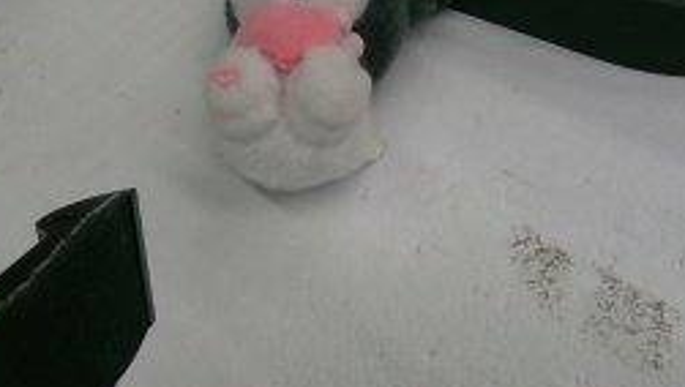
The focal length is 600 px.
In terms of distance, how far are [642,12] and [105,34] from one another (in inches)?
8.78

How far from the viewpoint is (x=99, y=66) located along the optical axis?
0.25 metres

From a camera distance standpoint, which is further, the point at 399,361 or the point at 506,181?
the point at 506,181

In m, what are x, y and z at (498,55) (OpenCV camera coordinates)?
(0.063, -0.056, 0.237)

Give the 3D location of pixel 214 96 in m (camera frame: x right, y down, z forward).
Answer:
(-0.035, -0.027, 0.164)

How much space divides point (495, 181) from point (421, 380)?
0.240ft

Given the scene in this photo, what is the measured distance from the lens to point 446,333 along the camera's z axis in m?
0.16

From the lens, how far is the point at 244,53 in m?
0.17

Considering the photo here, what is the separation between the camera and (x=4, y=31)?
0.907 feet

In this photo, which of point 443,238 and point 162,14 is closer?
point 443,238

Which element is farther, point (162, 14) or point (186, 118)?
point (162, 14)

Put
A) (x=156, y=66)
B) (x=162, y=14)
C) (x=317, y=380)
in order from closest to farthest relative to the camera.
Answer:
1. (x=317, y=380)
2. (x=156, y=66)
3. (x=162, y=14)

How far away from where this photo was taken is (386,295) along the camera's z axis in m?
0.17

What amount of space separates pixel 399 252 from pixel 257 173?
0.05 meters

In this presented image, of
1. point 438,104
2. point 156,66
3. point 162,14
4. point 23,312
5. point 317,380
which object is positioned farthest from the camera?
point 162,14

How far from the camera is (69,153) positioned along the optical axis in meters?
0.22

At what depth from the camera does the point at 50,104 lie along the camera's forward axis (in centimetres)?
23.9

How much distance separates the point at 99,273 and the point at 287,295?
9.9cm

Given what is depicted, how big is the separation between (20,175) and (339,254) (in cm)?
12.1

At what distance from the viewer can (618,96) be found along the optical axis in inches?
8.50

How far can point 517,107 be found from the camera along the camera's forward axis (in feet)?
0.71

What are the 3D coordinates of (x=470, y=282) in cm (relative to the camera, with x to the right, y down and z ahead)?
(3.7, 2.6, 17.2)
